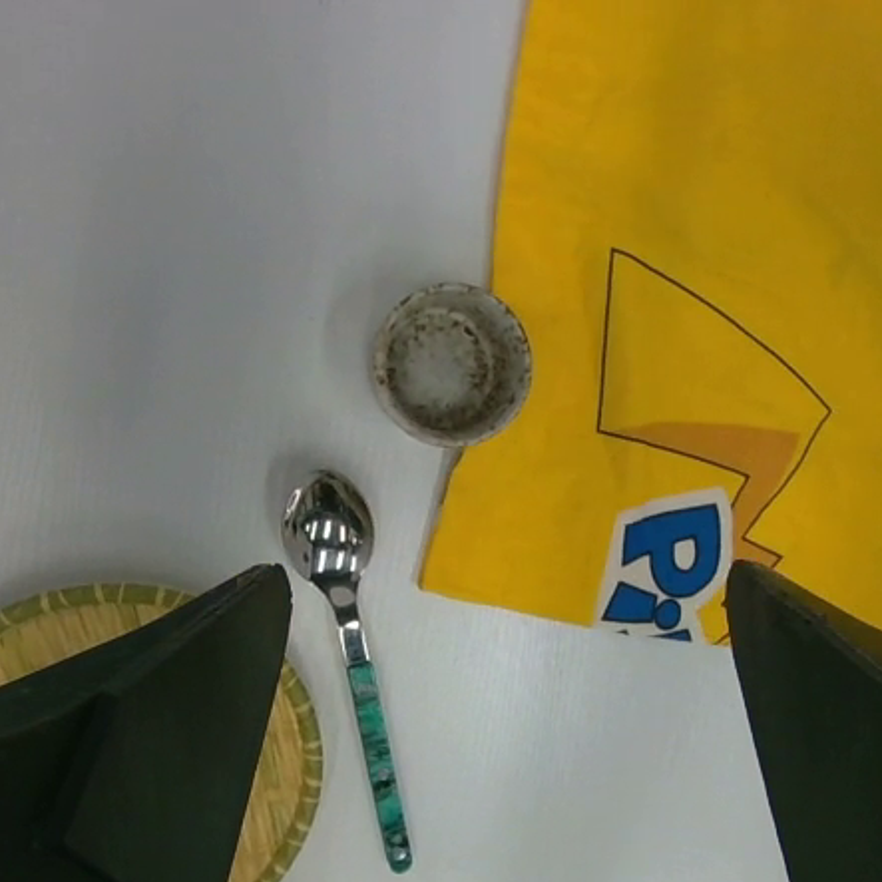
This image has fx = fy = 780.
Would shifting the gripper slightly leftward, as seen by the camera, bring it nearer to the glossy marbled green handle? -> Yes
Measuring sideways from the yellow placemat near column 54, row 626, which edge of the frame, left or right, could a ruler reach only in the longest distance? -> Right
